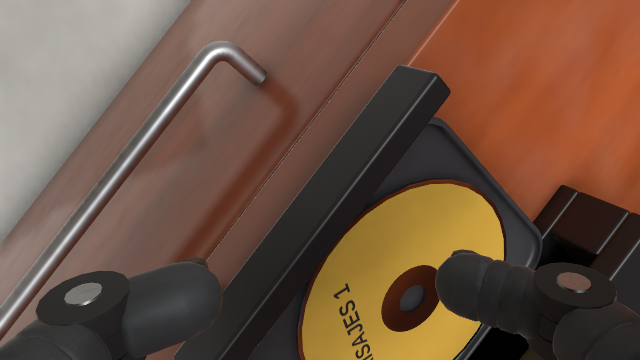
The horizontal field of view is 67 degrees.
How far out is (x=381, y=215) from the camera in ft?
0.665

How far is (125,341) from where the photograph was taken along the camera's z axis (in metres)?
0.107

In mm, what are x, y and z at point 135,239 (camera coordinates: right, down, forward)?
(-116, 37, 307)

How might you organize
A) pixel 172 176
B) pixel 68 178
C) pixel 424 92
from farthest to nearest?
pixel 68 178, pixel 172 176, pixel 424 92

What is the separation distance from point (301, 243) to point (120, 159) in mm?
161

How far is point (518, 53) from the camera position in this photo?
0.238 meters

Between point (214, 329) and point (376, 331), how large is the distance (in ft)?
0.269

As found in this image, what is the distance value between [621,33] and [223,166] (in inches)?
9.19

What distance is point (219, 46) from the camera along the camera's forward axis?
28.6cm

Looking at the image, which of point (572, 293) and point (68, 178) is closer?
point (572, 293)

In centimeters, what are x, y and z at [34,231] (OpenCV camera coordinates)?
(-30.2, 5.5, 51.7)

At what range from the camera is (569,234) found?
0.270 meters

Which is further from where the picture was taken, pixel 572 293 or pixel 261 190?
pixel 261 190

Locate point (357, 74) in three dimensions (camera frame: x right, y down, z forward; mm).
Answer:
(18, -50, 232)

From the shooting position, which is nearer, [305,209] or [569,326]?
[569,326]

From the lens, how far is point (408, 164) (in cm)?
20.4

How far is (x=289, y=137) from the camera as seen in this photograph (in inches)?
9.67

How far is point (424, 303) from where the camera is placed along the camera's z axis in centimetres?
23.5

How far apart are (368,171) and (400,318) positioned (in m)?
0.093

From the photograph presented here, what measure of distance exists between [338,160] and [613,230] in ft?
0.552

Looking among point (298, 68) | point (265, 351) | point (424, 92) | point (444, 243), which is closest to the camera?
point (424, 92)

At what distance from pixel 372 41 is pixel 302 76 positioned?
4.7cm

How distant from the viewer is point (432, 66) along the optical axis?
0.710 ft
